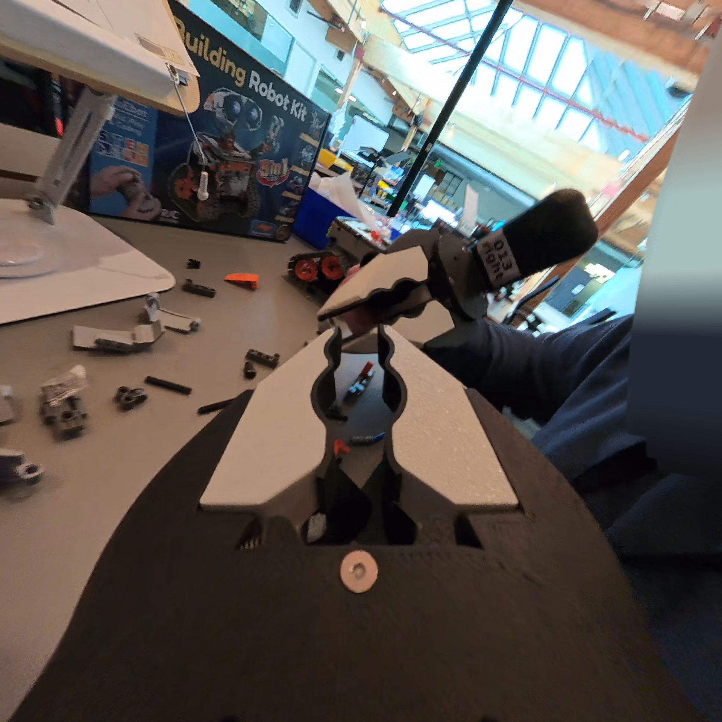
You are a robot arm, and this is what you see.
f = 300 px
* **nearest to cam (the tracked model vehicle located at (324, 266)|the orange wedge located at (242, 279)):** the orange wedge
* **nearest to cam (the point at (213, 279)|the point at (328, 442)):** the point at (328, 442)
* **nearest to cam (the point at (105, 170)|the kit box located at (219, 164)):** the point at (105, 170)
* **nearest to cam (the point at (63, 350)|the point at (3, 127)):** the point at (63, 350)
